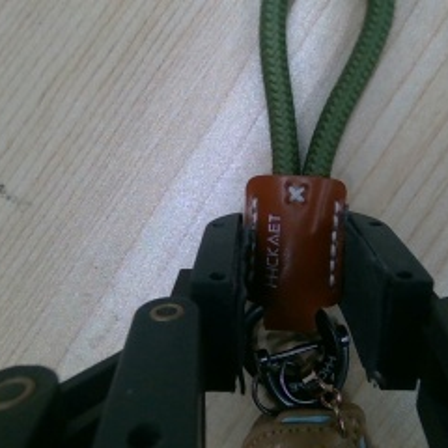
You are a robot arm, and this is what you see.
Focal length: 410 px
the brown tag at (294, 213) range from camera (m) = 0.084
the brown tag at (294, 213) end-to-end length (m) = 0.033
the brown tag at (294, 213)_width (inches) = 0.8
